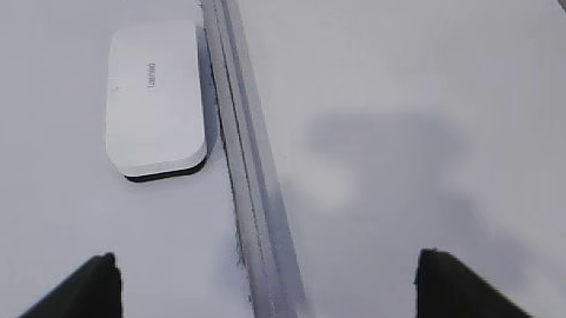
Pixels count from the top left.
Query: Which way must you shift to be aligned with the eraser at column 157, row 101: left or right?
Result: Left
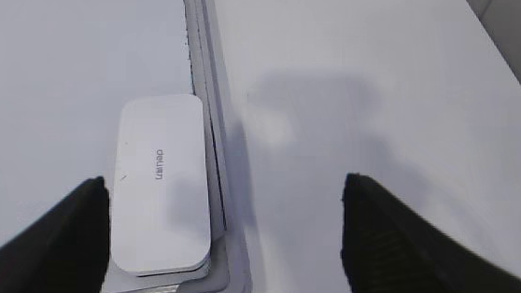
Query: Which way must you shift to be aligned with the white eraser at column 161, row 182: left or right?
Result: Left
